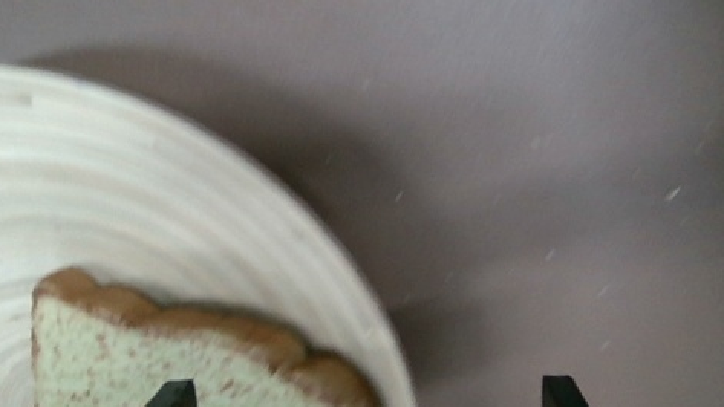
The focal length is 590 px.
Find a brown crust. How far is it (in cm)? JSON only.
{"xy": [325, 377], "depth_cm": 20.5}
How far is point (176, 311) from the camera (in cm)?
22.1
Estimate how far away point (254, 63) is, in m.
0.229
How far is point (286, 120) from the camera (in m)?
0.233
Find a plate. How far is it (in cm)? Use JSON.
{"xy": [46, 172], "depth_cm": 21.0}
